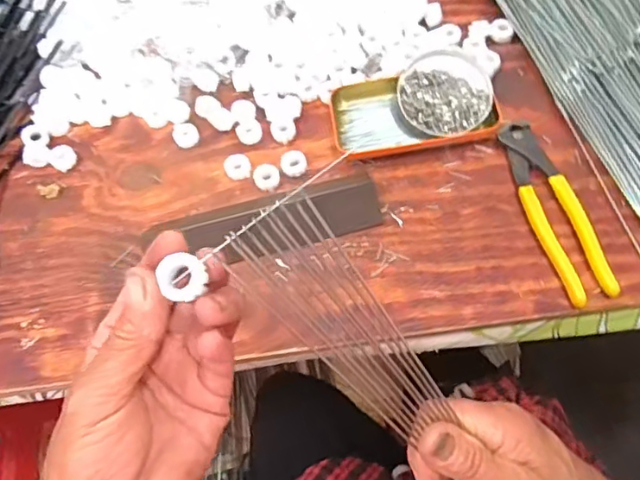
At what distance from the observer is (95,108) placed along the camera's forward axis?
1.793 feet

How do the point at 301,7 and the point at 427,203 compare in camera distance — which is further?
the point at 301,7

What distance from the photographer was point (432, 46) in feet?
1.723

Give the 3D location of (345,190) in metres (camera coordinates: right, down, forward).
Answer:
(0.021, -0.041, 0.461)

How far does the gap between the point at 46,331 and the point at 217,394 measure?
240mm

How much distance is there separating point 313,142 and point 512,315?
23.1cm

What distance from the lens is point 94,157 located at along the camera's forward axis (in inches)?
20.77

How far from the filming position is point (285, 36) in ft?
1.782

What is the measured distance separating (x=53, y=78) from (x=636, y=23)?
54.3 cm

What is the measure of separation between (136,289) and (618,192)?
15.20 inches

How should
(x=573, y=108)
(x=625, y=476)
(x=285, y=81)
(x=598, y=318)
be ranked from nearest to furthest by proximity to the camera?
(x=598, y=318) < (x=573, y=108) < (x=285, y=81) < (x=625, y=476)

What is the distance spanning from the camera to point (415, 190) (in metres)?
0.475

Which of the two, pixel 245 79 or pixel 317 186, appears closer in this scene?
pixel 317 186

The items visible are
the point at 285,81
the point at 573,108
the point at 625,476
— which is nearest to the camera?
the point at 573,108

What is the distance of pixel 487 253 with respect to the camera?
44.1 centimetres

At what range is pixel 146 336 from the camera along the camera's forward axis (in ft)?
0.821

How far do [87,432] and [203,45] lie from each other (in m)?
0.413

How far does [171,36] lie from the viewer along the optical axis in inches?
22.02

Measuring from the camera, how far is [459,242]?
448 millimetres

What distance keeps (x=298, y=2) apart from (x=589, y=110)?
0.294 metres

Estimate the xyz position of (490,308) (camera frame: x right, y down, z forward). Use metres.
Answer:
(0.132, 0.053, 0.421)

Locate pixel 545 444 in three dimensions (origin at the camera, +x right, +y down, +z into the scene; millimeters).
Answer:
(122, 111, 294)

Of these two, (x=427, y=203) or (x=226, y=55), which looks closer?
(x=427, y=203)
